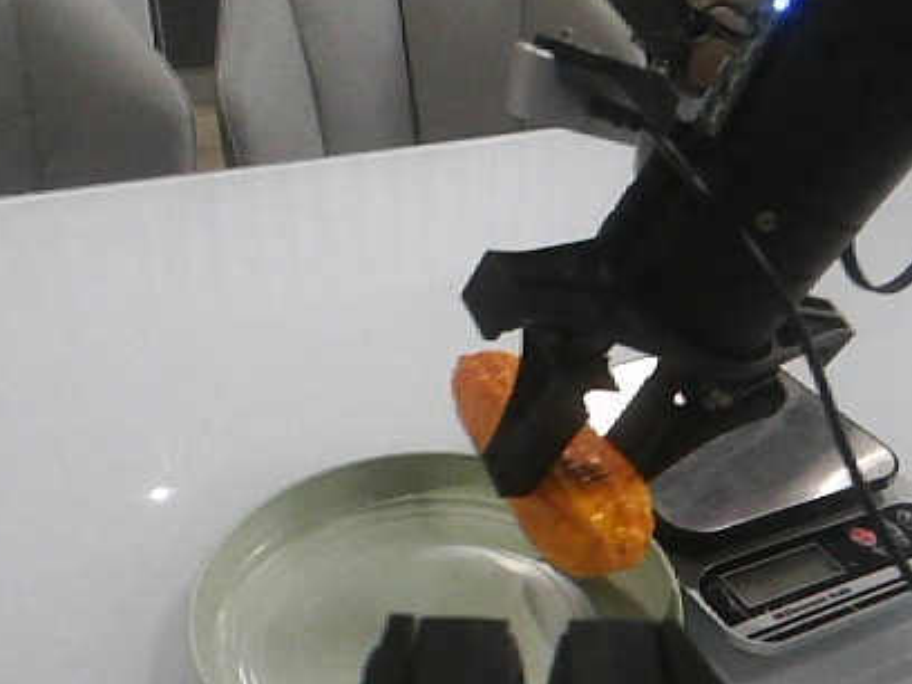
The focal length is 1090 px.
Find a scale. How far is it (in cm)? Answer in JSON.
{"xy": [767, 535], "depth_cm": 49.4}
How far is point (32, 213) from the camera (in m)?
0.81
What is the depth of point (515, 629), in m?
0.46
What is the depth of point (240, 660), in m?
0.43
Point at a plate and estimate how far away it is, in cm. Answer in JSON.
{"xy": [385, 535], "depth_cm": 50.5}
